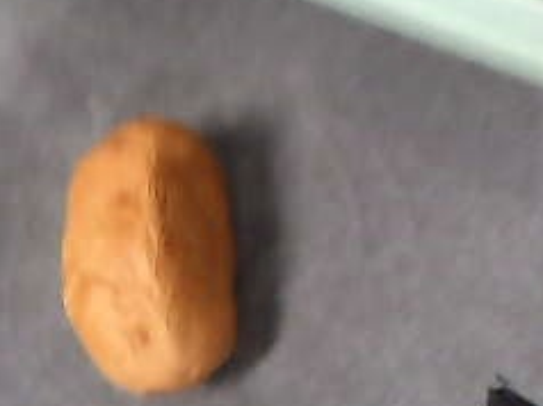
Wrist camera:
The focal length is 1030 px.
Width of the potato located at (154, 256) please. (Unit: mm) 59 millimeters
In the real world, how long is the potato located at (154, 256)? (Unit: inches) 3.6 inches
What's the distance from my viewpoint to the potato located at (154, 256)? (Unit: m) 0.326 meters
